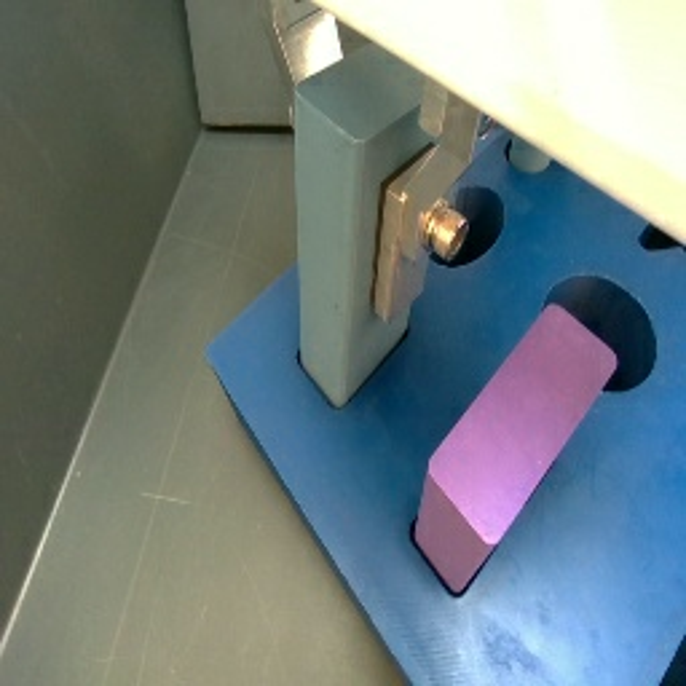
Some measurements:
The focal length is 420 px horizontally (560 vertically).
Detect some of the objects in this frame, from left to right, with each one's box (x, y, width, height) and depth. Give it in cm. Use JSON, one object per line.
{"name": "blue board with holes", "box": [209, 139, 477, 547], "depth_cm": 13.6}
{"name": "purple rectangular block", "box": [415, 305, 201, 287], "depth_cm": 10.8}

